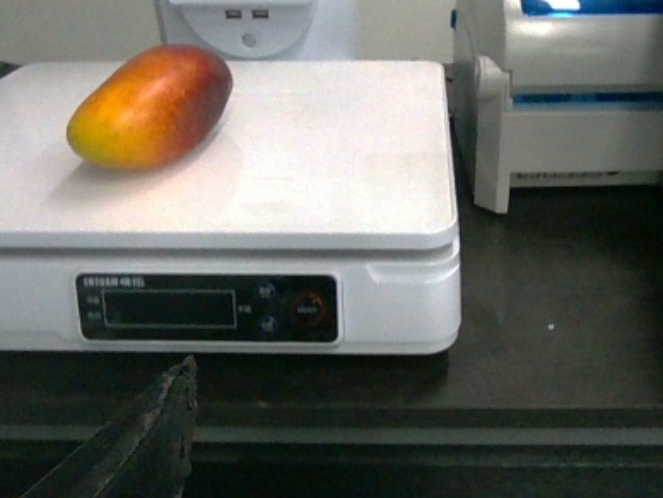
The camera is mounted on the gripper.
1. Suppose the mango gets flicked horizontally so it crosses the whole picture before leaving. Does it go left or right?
right
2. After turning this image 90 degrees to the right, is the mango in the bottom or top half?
top
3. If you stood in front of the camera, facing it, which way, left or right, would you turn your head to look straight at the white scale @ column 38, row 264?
right
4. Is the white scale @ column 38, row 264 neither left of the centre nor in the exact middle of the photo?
no
